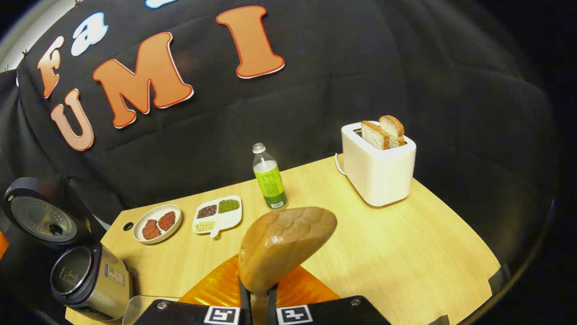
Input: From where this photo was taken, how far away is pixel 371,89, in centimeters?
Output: The camera is 67.2 cm from pixel 371,89.
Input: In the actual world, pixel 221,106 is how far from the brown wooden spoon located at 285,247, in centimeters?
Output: roughly 64.4 cm
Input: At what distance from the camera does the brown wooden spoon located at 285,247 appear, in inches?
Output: Somewhere near 3.0 in.
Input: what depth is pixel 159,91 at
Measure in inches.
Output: Close to 21.7 in.
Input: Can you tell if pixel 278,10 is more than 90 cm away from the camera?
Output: no
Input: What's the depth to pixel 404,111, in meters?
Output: 0.732 m.
